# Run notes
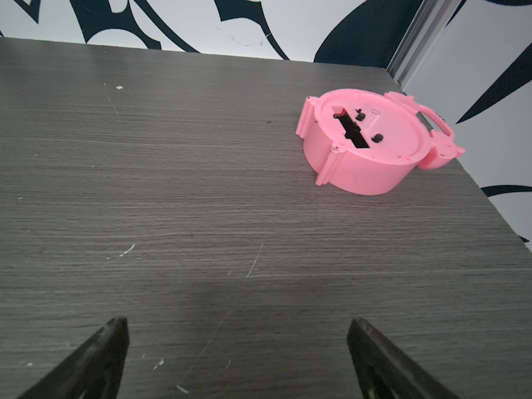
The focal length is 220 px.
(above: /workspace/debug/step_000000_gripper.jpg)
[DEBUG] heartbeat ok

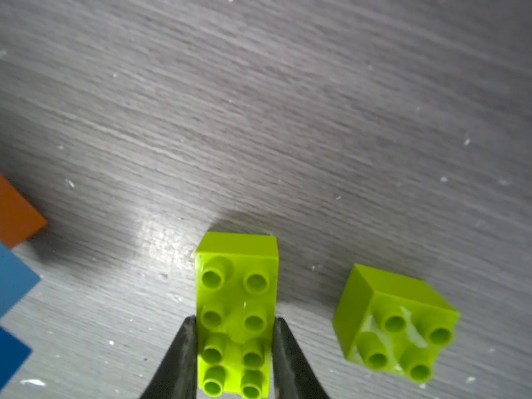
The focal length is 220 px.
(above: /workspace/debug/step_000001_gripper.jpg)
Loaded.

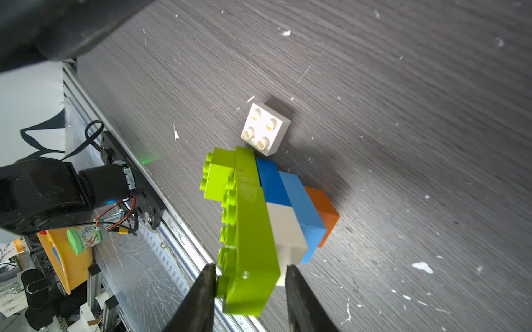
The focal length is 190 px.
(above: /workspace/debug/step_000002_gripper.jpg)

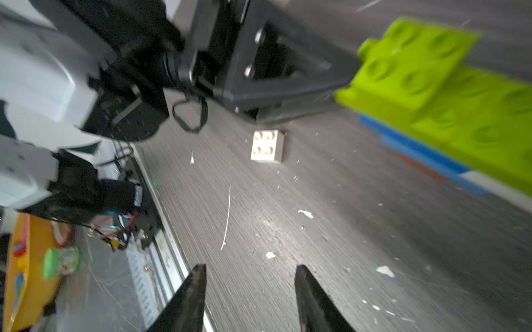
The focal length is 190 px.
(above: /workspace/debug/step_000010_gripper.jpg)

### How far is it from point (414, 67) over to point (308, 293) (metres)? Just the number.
0.095

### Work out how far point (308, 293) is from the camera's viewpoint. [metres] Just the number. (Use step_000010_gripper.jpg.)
0.073

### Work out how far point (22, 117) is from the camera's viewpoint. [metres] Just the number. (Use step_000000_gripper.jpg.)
0.207

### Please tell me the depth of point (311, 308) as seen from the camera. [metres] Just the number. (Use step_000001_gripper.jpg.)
0.108

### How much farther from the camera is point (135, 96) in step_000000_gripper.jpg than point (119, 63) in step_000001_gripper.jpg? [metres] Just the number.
0.170

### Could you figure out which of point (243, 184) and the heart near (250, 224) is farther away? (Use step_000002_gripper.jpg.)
point (243, 184)

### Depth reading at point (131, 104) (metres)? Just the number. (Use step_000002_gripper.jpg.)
0.298

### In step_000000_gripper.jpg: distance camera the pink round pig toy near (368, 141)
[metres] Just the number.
0.196

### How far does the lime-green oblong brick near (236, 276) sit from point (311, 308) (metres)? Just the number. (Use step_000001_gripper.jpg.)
0.049

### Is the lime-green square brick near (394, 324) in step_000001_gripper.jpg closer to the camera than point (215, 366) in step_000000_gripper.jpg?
Yes

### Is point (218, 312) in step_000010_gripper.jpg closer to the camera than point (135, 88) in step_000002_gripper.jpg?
Yes

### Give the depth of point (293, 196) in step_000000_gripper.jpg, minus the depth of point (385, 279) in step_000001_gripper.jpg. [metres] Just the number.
0.102

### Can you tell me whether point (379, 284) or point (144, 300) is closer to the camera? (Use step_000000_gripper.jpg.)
point (144, 300)

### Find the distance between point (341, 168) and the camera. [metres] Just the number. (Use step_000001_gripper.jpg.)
0.093

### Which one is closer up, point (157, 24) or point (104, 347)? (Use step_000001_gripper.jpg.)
point (157, 24)

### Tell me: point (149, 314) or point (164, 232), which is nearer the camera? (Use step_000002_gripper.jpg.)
point (164, 232)

